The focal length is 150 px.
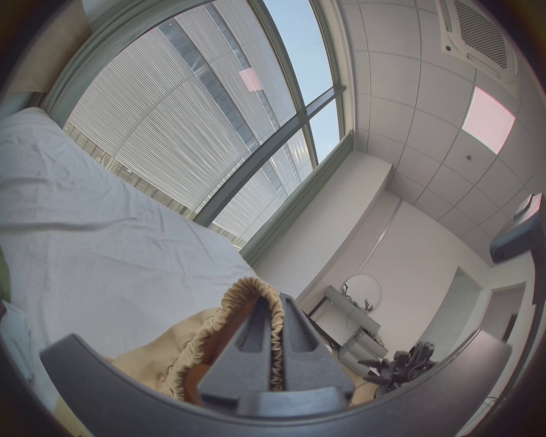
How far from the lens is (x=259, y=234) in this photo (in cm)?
187.3

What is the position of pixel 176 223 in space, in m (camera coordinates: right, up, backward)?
(-0.637, -0.028, -0.874)

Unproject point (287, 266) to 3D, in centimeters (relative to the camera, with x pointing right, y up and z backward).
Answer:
(21.2, -66.2, -199.8)

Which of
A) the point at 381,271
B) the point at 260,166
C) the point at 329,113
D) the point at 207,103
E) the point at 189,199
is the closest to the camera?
the point at 207,103

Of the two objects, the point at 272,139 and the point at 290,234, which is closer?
the point at 272,139

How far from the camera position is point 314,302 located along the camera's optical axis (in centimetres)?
228.7

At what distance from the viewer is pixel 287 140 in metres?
1.457

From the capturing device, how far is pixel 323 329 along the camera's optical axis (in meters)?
2.022

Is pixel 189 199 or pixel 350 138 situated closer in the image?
pixel 189 199

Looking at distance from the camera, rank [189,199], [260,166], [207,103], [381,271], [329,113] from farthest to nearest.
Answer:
[381,271] > [329,113] > [260,166] > [189,199] > [207,103]

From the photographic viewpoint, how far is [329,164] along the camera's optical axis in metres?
2.126

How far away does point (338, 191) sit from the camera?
7.227ft

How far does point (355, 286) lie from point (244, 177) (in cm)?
240.4

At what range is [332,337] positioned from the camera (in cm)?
190.9

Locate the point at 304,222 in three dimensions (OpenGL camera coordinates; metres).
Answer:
(0.484, -0.046, -2.185)

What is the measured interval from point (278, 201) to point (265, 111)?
112.8 cm

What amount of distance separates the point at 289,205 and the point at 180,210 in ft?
4.267

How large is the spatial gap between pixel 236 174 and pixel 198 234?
0.694 metres

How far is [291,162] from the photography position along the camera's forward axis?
6.030ft

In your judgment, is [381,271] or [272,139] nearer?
[272,139]

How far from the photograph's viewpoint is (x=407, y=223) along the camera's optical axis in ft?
7.218

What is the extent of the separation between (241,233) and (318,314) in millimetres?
1833

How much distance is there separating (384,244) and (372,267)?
0.495 metres
